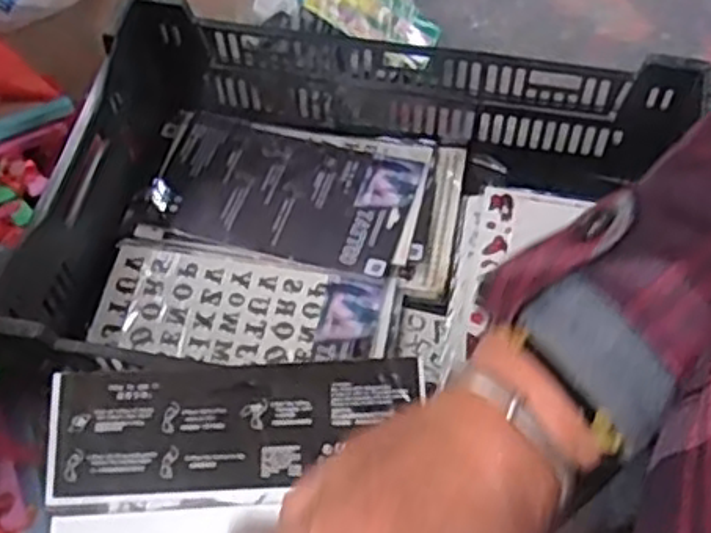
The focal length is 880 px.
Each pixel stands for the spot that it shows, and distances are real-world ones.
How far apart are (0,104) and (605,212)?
84.1 centimetres

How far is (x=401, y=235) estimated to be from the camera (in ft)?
3.022

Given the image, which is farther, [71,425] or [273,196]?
[273,196]

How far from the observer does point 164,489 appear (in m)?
0.374

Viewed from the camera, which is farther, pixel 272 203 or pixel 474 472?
pixel 272 203

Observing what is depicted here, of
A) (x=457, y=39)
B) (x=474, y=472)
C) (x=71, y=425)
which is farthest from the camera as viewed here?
(x=457, y=39)

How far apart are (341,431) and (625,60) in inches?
34.22

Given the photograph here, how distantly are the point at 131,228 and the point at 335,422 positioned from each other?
25.10 inches

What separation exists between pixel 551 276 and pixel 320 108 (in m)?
0.721

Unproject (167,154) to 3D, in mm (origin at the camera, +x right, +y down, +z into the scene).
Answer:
(-220, -131, 1032)

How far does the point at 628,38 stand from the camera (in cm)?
111.7

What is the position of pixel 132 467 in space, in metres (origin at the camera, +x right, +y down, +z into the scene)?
(-0.095, 0.086, 0.376)

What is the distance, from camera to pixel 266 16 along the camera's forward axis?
962 mm

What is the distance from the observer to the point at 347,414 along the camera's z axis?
0.384m

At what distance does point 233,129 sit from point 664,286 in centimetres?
77.0

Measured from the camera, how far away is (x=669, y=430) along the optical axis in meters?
0.284

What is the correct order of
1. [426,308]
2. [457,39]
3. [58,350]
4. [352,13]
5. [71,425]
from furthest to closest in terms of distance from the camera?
[457,39] > [352,13] > [426,308] > [58,350] > [71,425]

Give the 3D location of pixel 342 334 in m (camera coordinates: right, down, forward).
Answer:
(-0.012, 0.067, 0.860)

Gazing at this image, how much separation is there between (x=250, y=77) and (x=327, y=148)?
118mm

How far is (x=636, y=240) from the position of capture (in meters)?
0.324

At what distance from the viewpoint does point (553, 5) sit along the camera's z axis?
3.799ft

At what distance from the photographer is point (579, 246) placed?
33.0 cm
